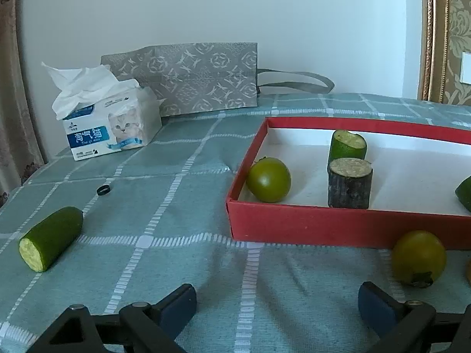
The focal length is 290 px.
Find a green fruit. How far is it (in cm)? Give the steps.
Position in the image: (268, 180)
Endpoints: (254, 163), (285, 196)
Span in the image = √((285 - 254)² + (196 - 163)²) = 45 px
Actual span ≈ 3.6 cm
Depth = focal length × actual span / span in the image = 290 × 3.6 / 45 = 23.2 cm
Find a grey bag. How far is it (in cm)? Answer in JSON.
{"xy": [195, 76], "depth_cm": 43.7}
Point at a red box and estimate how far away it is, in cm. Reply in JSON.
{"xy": [256, 222], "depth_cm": 18.9}
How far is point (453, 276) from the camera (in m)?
0.168
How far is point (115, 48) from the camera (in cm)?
63.9
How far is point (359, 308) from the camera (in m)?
0.141
